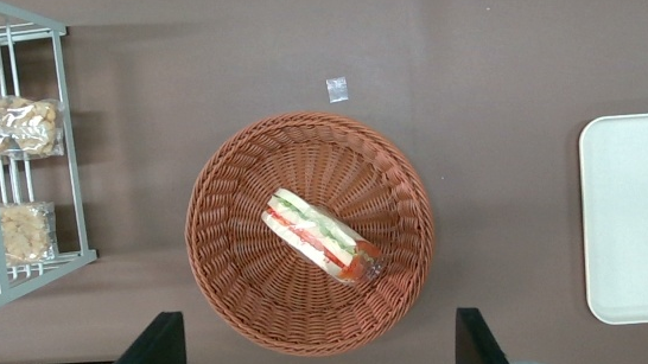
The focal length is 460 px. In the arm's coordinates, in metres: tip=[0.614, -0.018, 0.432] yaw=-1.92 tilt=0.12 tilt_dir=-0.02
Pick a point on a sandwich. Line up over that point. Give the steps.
Sandwich: pixel (322, 236)
Where the gripper would land: (353, 172)
Gap right in the image ≈ -0.033 m
Gap up in the image ≈ -0.060 m
Image right, in the arm's axes = (cos(yaw), sin(yaw)) = (cos(-1.92), sin(-1.92)) = (-0.342, -0.940)
Image up, in the arm's axes = (-sin(yaw), cos(yaw)) = (0.940, -0.342)
Move = gap right × image right + gap up × image up = -0.033 × (-0.342, -0.940) + (-0.060) × (0.940, -0.342) = (-0.045, 0.052) m
Goal = tip + move = (0.614, -0.018) + (-0.045, 0.052) = (0.569, 0.034) m
Length of the move = √((-0.045)² + 0.052²) = 0.069 m
Lined up already (within 0.02 m)? 0.069 ≥ 0.02, so no
